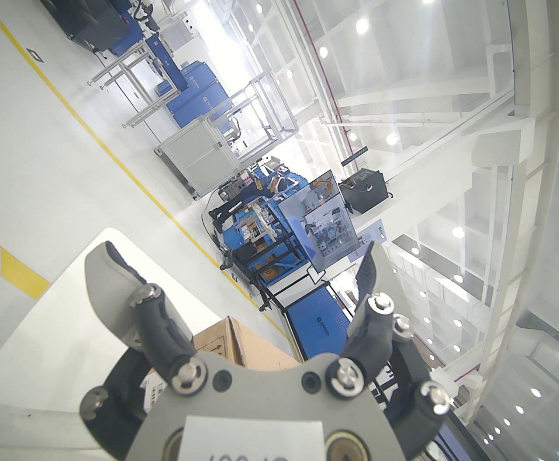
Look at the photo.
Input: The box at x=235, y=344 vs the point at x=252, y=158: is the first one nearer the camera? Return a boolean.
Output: True
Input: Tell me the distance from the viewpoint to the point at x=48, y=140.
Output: Approx. 127.7 cm
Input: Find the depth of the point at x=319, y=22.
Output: Approx. 452.3 cm
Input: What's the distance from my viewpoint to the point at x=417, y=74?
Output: Approx. 376.7 cm
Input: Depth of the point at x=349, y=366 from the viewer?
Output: Approx. 6.9 cm
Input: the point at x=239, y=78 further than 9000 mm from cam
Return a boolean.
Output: False
